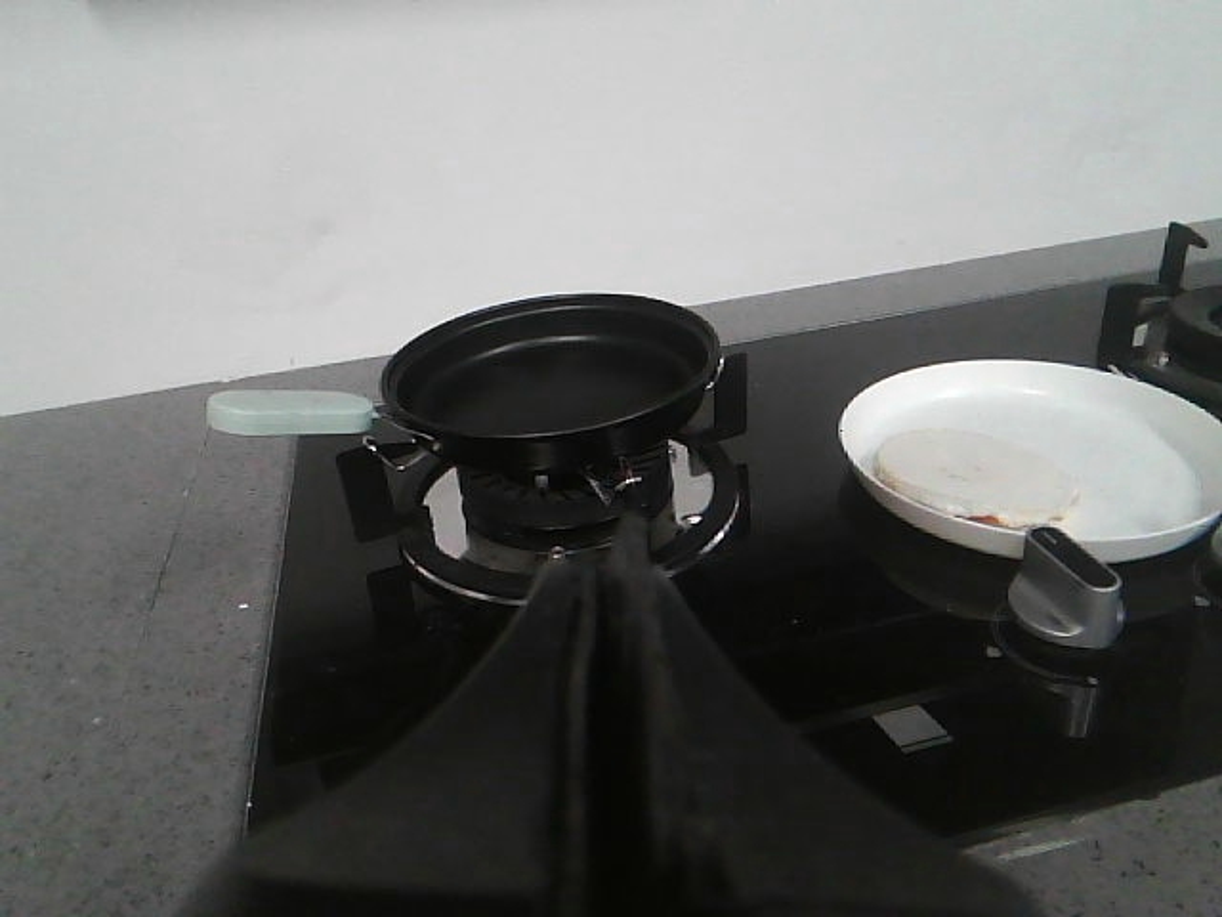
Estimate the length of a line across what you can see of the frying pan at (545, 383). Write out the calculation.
Physical span ≈ 21.9 cm
Opposite edges: (208, 417), (719, 366)
Span in pixels = √((719 − 208)² + (417 − 366)²) = 514 px
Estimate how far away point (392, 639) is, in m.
0.41
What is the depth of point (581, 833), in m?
0.07
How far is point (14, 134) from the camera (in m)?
0.60
